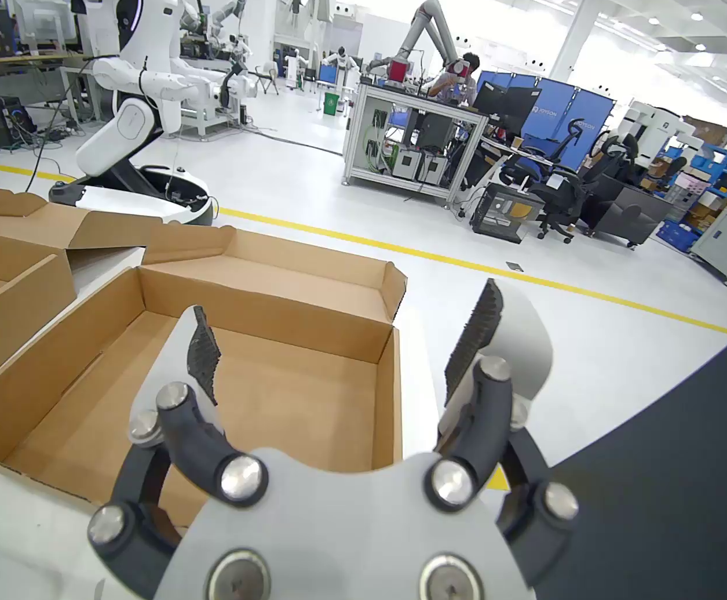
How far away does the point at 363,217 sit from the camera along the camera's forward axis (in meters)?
2.384

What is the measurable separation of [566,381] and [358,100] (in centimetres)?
274.3

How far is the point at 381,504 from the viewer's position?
0.055 meters

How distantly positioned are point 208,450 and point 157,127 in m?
1.595

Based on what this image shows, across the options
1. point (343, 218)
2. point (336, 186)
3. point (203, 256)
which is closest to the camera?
point (203, 256)

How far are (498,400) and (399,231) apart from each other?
2.365m

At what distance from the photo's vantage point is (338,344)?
344mm

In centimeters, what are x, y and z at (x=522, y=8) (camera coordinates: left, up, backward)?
(-302.4, 546.8, -470.8)

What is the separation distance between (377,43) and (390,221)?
12.688 ft

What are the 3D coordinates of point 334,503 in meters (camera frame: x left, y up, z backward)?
(0.006, -0.040, -0.055)

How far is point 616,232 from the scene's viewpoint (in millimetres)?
3455

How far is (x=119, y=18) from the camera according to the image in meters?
0.790

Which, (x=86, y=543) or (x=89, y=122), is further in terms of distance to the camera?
(x=89, y=122)

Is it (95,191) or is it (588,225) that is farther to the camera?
(588,225)

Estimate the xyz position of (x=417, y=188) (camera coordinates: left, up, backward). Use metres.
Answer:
(-0.552, 1.193, -2.955)

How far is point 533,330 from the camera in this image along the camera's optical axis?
90mm

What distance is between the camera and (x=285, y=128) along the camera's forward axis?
12.657 feet

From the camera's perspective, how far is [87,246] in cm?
33.6

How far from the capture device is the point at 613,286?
2.524 m

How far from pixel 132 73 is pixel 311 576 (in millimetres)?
1414

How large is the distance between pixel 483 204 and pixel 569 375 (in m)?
1.746

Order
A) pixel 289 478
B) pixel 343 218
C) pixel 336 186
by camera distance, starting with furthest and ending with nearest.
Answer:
1. pixel 336 186
2. pixel 343 218
3. pixel 289 478

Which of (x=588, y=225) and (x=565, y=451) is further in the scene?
(x=588, y=225)
